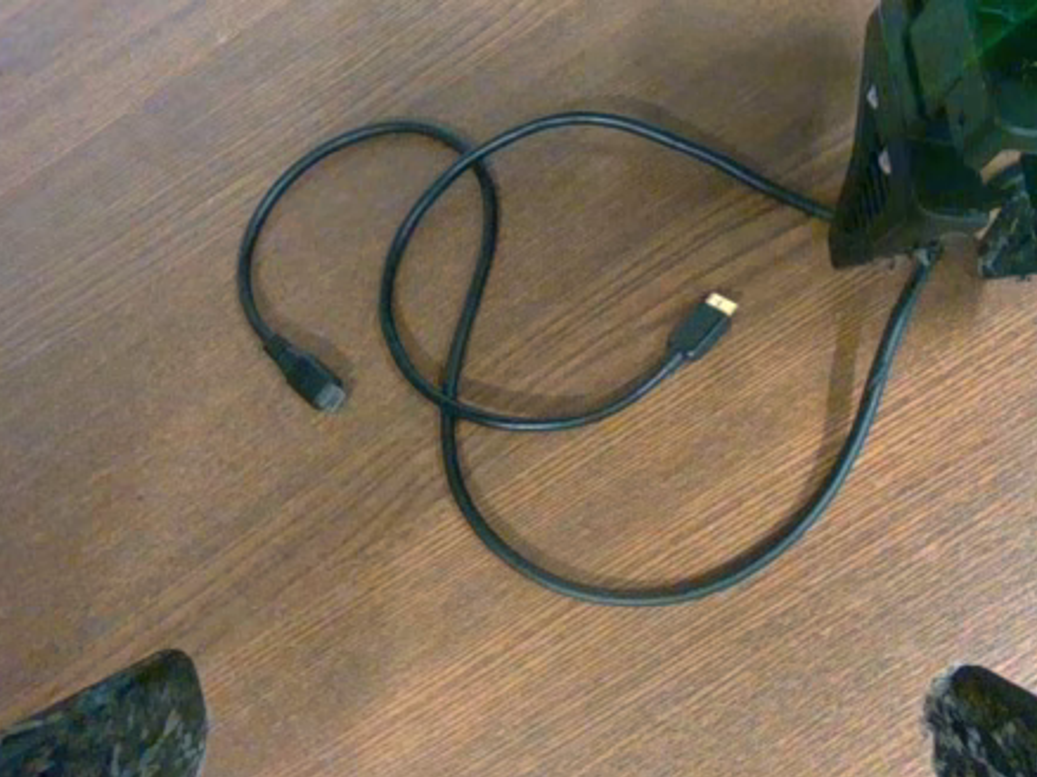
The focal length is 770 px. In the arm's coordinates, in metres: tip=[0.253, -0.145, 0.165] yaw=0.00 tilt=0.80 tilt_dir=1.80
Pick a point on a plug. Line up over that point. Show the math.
Plug: pixel (308, 375)
Where the gripper would land: (701, 686)
Gap right in the picture: about -0.153 m
Gap up in the picture: about 0.119 m
Picture right, in the arm's axes = (cos(yaw), sin(yaw)) = (cos(0.00), sin(0.00)) = (1.000, 0.000)
Picture up, in the arm's axes = (-sin(yaw), cos(yaw)) = (0.000, 1.000)
Move = gap right * picture right + gap up * picture up = -0.153 * (1.000, 0.000) + 0.119 * (0.000, 1.000) = (-0.153, 0.119) m
New position = tip + move = (0.253, -0.145) + (-0.153, 0.119) = (0.100, -0.026) m
Length of the move = sqrt((-0.153)^2 + 0.119^2) = 0.194 m
Lined up before moving (within 0.02 m)? 0.194 >= 0.02, so no
